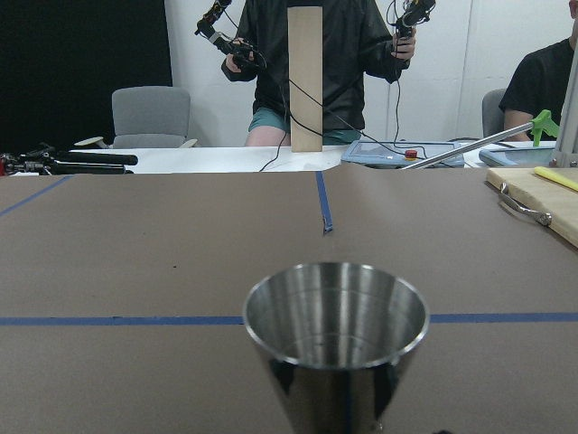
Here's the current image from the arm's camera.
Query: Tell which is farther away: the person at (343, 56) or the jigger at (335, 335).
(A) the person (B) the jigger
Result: A
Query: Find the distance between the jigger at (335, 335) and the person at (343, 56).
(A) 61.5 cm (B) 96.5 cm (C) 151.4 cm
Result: C
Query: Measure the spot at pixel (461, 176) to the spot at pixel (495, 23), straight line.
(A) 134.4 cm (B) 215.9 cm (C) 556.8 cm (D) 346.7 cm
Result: B
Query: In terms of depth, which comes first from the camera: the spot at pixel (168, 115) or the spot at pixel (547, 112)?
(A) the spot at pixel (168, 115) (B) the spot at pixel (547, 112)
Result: B
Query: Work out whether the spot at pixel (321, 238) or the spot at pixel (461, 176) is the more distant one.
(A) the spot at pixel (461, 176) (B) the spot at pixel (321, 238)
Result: A
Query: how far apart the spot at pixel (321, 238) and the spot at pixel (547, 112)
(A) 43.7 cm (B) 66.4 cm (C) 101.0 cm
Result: C
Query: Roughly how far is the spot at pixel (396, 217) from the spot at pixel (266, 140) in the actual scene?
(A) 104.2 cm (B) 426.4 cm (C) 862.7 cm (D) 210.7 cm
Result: A
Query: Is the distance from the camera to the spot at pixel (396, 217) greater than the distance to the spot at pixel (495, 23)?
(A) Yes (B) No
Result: B
